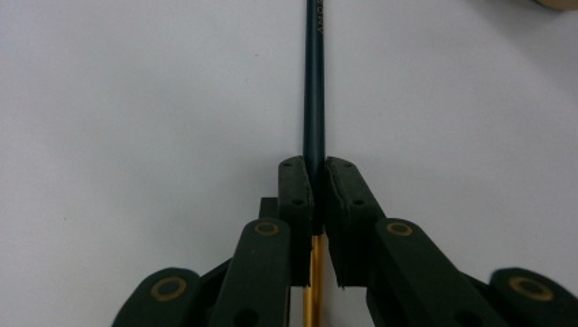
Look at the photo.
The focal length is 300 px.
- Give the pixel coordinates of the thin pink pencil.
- I don't see the thin pink pencil anywhere in the frame.
- Where in the image can you see a dark blue pencil?
- 314,82
